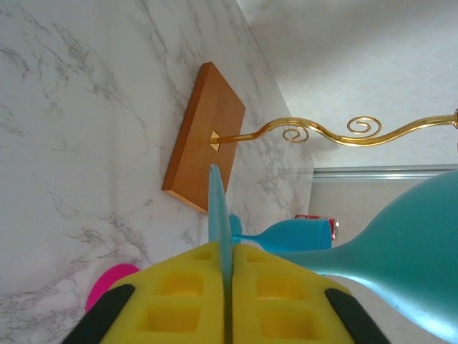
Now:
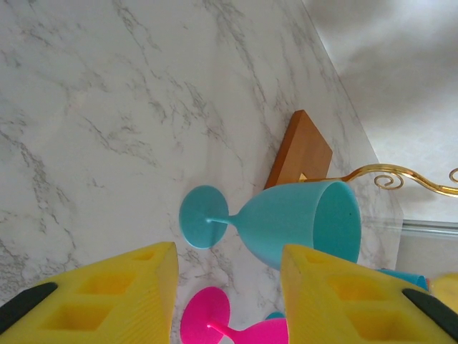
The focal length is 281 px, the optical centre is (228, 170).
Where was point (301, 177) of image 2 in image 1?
[213, 135]
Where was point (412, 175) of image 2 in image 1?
[316, 128]
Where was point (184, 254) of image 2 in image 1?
[80, 236]
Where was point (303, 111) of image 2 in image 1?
[211, 63]
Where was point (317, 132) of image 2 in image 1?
[228, 86]
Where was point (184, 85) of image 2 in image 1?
[51, 28]
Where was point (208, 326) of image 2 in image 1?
hidden
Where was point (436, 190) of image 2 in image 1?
[336, 141]
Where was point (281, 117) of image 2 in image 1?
[187, 70]
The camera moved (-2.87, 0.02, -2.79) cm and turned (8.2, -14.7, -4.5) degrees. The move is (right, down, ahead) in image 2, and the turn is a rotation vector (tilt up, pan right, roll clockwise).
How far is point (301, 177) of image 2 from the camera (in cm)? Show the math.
Same point in image 1: (213, 135)
Lens distortion: small
With the camera's turn undone = (213, 135) rotated by (-8.2, 14.7, 4.5) degrees = (287, 177)
Disparity in x = 287 − 301 = -14 px
Pixels from centre = 287 − 228 = 59 px
Depth = (focal length × move right − pixels from centre × move ahead) ÷ disparity = (281 × (-2.87) − 59 × (-2.79)) ÷ (-14) = (-806.47 − (-164.61)) ÷ (-14) = -641.86 ÷ (-14) = 45.8 cm
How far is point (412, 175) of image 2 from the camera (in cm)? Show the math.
Same point in image 1: (316, 128)
Lens distortion: small
With the camera's turn undone = (316, 128) rotated by (-8.2, 14.7, 4.5) degrees = (405, 177)
Disparity in x = 405 − 412 = -7 px, too small to triangulate
Depth ≈ 33.1 cm
